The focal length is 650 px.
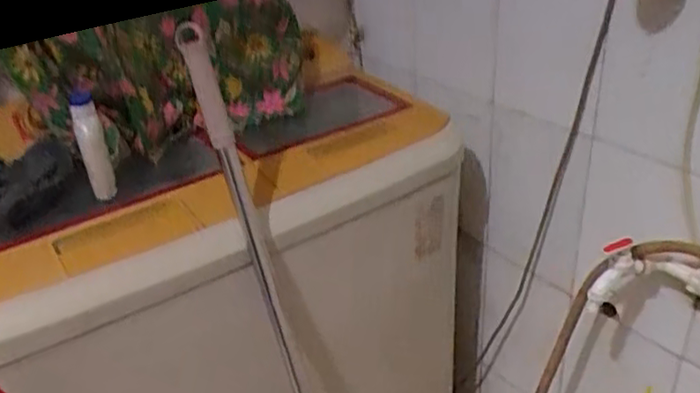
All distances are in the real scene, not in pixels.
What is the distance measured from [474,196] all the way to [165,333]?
1.927 ft

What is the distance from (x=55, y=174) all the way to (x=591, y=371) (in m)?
0.934

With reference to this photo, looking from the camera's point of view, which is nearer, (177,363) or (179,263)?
(179,263)

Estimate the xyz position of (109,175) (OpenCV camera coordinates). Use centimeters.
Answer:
(-31.9, -2.8, 86.8)

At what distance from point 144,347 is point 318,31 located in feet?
2.109

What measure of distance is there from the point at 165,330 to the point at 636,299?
0.738m

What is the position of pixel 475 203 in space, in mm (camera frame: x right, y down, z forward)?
(231, 12, 1200)

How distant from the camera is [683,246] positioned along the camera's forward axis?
831mm

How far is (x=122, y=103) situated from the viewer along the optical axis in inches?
36.23

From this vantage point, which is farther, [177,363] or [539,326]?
[539,326]

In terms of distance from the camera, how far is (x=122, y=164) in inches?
37.75

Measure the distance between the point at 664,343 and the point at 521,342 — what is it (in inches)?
12.97

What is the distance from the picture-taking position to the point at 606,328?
1.074m

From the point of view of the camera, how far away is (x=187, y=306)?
1.018m

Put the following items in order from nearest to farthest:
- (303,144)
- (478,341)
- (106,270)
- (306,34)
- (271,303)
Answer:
1. (106,270)
2. (271,303)
3. (303,144)
4. (306,34)
5. (478,341)

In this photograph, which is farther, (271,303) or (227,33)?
(227,33)

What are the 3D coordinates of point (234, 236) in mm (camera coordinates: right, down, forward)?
(-142, 50, 806)

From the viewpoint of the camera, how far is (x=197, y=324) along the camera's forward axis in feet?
3.387

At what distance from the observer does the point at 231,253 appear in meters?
0.798

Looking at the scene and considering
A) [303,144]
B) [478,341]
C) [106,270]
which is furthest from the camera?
[478,341]

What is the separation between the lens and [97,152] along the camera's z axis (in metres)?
0.844

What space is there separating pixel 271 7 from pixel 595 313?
72.5 cm

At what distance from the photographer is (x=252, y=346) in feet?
3.315
